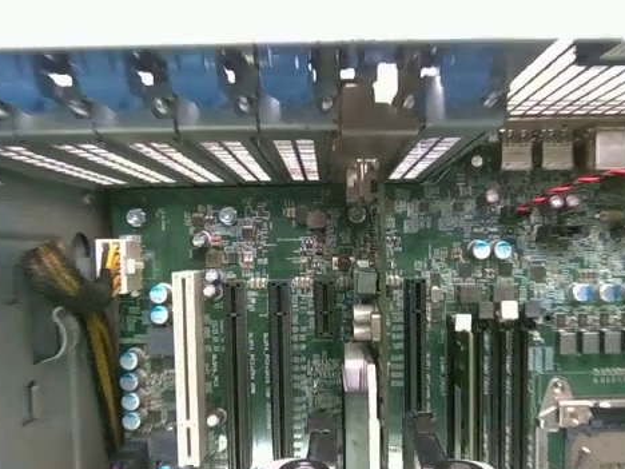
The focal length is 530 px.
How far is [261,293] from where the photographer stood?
24.0 centimetres

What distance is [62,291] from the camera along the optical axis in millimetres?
177

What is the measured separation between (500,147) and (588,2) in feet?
0.459

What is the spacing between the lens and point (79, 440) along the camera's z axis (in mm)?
216

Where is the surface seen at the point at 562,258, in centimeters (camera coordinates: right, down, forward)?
(11.5, 1.1, 23.6)

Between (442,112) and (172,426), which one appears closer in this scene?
(442,112)

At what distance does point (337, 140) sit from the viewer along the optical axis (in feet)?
0.480

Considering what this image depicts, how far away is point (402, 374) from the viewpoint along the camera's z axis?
0.770ft

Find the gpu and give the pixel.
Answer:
(362, 410)

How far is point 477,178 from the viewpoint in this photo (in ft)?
0.780

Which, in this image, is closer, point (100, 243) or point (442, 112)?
point (442, 112)

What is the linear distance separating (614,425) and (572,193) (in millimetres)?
110

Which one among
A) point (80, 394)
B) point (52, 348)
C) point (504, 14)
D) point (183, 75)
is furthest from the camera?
point (80, 394)

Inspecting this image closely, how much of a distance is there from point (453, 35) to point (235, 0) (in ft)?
0.123

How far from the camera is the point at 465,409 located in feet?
0.763

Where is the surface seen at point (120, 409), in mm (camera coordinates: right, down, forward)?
(-87, 79, 237)

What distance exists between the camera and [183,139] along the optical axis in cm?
14.5

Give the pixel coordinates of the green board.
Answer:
(477, 227)

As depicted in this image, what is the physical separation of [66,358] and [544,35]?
0.201m
